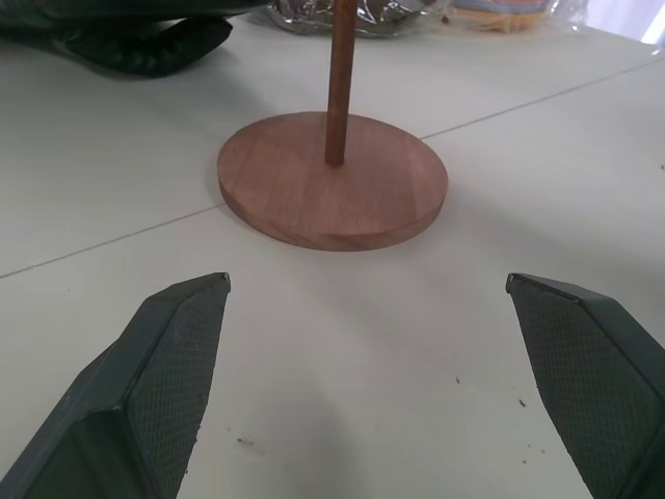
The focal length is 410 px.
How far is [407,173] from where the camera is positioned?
0.247 metres

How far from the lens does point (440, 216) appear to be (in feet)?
0.773

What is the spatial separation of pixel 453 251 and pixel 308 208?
79 mm

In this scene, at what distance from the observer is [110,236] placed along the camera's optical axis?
0.198 meters

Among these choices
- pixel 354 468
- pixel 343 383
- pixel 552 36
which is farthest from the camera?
pixel 552 36

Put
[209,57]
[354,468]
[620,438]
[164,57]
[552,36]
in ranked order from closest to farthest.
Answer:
1. [620,438]
2. [354,468]
3. [164,57]
4. [209,57]
5. [552,36]

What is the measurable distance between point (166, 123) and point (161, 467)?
0.270 meters

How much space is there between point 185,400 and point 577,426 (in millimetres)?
72

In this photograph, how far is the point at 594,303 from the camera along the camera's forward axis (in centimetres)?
7.5

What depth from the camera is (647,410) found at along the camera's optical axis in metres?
0.060

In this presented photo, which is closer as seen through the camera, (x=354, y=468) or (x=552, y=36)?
(x=354, y=468)

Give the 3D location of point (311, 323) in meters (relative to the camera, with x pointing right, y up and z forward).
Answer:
(-0.010, -0.030, 0.170)

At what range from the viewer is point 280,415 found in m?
0.140

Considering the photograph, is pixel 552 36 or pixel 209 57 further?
pixel 552 36

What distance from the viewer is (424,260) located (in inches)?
8.13

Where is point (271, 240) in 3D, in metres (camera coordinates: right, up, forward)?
(-0.032, 0.006, 0.208)

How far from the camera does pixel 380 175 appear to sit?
0.793 ft

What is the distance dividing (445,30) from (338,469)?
570mm

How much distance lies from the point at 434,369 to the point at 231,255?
0.106 metres

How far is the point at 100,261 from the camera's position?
0.185 meters

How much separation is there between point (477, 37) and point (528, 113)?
236 millimetres

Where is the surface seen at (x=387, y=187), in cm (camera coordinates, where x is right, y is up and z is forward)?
(3.0, 3.7, 23.3)

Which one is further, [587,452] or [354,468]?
[354,468]
